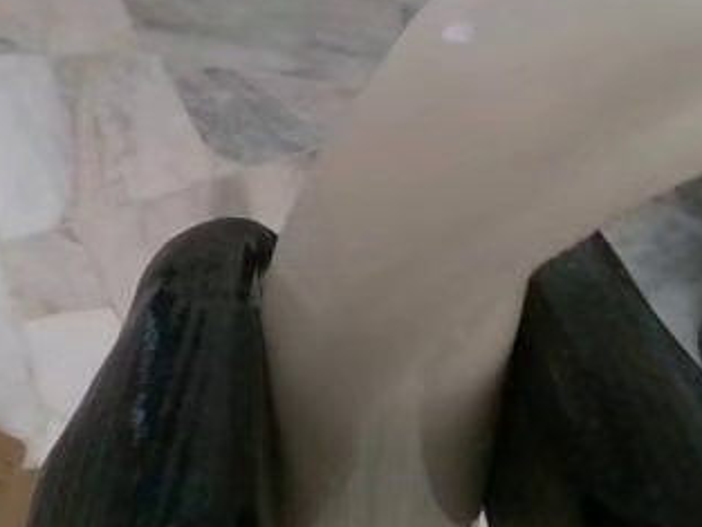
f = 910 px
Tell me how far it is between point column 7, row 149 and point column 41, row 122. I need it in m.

Close to 0.070 m.

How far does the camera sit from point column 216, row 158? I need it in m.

1.188 m or so.

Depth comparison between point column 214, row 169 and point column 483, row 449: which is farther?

Point column 214, row 169 lies farther out.

